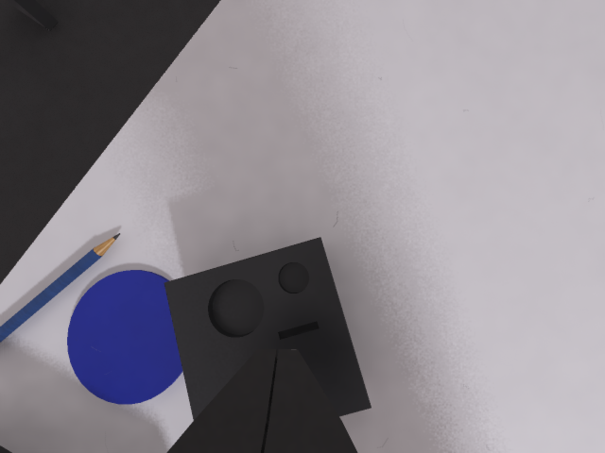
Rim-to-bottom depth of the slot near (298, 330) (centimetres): 0.4
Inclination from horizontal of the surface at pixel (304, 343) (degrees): 0
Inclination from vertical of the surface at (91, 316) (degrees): 90
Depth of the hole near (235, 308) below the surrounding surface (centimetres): 0.7
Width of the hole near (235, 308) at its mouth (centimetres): 3.1
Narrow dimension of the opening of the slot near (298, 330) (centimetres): 0.4
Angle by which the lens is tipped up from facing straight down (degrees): 9
